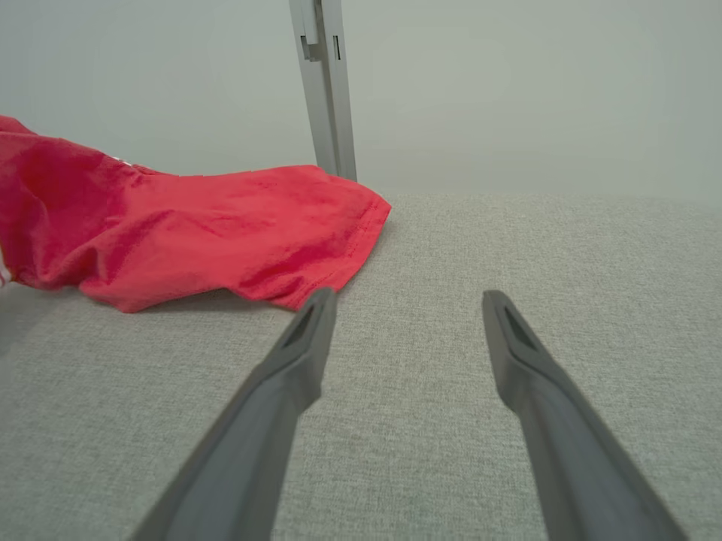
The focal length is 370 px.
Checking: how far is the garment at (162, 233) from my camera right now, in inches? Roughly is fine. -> 11 inches
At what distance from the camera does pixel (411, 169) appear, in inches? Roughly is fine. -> 28 inches
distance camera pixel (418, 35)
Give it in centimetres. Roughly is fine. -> 58 centimetres
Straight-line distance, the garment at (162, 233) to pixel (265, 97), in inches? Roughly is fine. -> 20 inches
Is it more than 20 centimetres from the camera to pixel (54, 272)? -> yep
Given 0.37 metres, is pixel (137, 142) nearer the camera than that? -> nope
